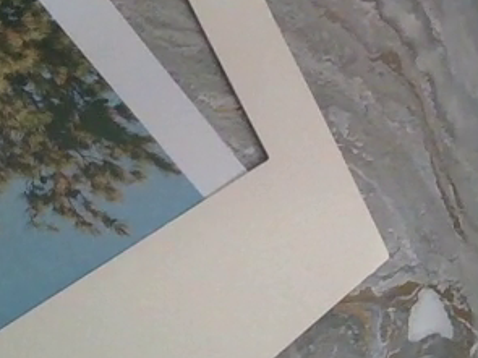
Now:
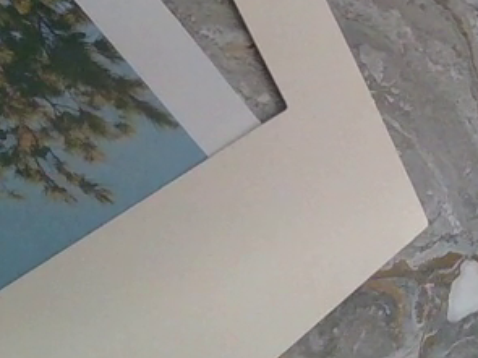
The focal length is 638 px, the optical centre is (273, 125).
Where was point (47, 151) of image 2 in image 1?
[78, 193]
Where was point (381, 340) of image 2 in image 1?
[350, 356]
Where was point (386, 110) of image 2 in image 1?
[351, 160]
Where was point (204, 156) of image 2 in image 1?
[202, 197]
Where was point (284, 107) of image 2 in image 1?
[266, 158]
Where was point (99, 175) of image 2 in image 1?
[118, 212]
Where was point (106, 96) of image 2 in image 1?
[123, 149]
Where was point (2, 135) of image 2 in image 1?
[43, 180]
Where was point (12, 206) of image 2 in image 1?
[49, 237]
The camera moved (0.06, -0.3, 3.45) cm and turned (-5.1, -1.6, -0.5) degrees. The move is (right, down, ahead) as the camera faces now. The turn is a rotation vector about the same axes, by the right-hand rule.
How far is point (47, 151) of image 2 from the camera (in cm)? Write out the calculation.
Same point in image 1: (78, 193)
Lens distortion: small
Without the rotation = (78, 193) rotated by (5.1, 1.6, 0.5) degrees = (98, 134)
Shift in x = 98 - 47 = 51 px
Pixels from centre = 98 - 273 = -175 px
Depth = (focal length · move right - pixels from centre · move ahead) / shift = (638 · 0.06 - (-175) · 3.45) / 51 = (38.28 - (-603.75)) / 51 = 642.03 / 51 = 12.6 cm
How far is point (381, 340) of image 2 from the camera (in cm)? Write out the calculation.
Same point in image 1: (350, 356)
Lens distortion: small
Without the rotation = (350, 356) rotated by (5.1, 1.6, 0.5) degrees = (364, 295)
Shift in y = 295 - 340 = -45 px
Pixels from centre = 295 - 125 = 170 px
Depth = (focal length · move down - pixels from centre · move ahead) / shift = (638 · (-0.3) - 170 · 3.45) / (-45) = (-191.4 - 586.5) / (-45) = -777.9 / (-45) = 17.3 cm
